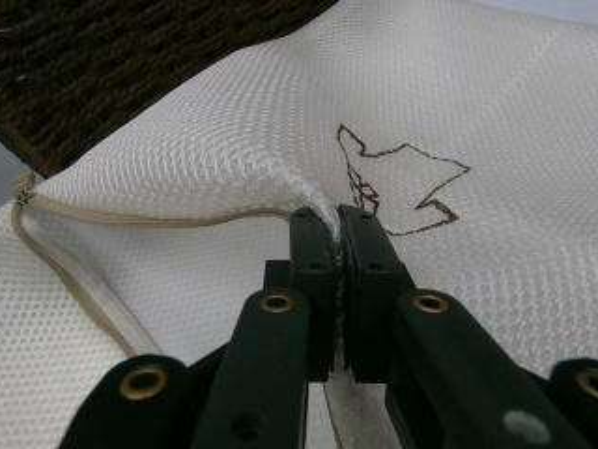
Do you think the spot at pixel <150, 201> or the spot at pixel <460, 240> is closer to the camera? The spot at pixel <150, 201>
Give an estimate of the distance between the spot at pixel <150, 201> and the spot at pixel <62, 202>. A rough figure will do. 5 cm
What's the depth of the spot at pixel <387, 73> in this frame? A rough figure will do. 25 cm
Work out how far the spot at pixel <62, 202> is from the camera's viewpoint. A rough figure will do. 17 cm
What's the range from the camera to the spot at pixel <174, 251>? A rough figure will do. 17 cm
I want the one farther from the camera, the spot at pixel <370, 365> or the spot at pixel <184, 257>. The spot at pixel <184, 257>
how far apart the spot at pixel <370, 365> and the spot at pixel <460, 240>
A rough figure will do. 11 cm
